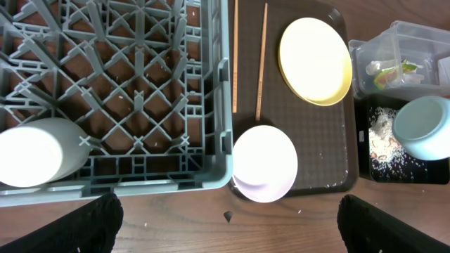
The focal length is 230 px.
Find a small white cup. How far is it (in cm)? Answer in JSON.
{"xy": [43, 154], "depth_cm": 21.4}
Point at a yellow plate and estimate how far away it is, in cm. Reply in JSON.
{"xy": [314, 60], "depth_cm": 47.8}
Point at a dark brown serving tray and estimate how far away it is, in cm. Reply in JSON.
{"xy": [319, 127], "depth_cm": 46.5}
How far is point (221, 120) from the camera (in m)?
0.302
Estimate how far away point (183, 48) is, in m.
0.371
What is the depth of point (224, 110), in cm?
29.2
